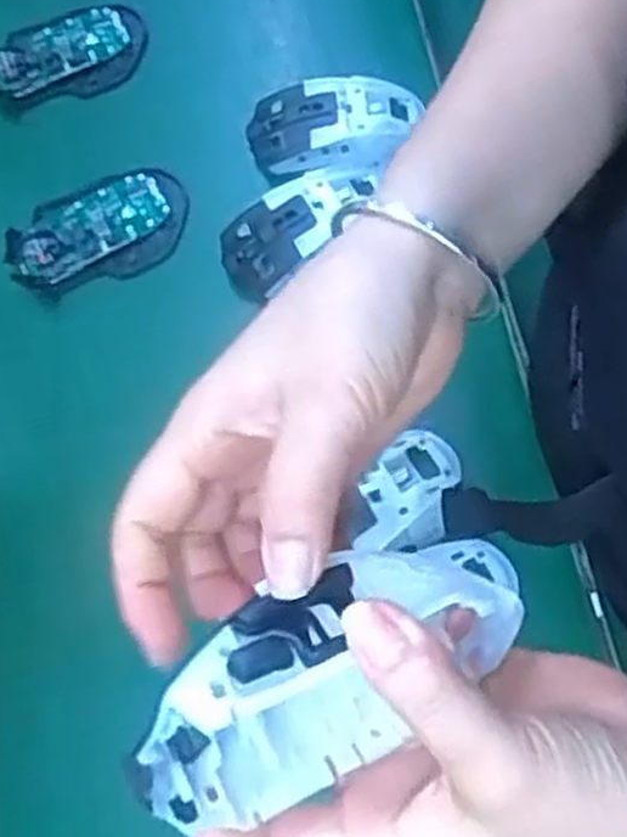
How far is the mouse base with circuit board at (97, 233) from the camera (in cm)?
63.3
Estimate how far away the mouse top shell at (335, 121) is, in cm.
64.1
